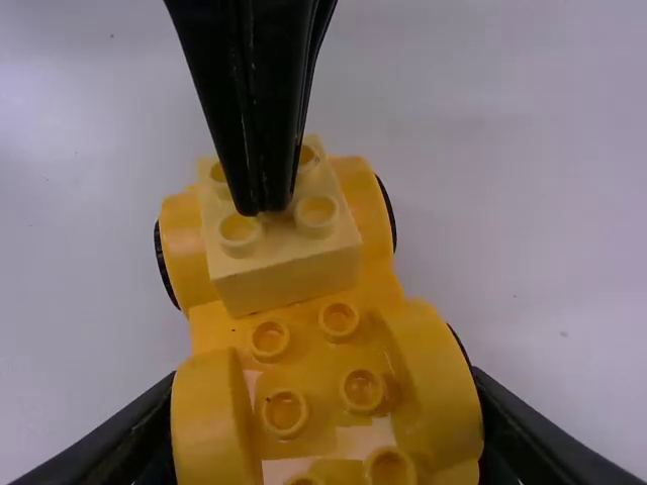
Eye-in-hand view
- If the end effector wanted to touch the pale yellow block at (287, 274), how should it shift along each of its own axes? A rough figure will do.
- left: 0 in, up: 1 in, forward: 0 in
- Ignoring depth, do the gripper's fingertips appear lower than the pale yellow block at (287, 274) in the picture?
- yes
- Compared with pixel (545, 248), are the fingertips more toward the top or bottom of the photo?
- bottom
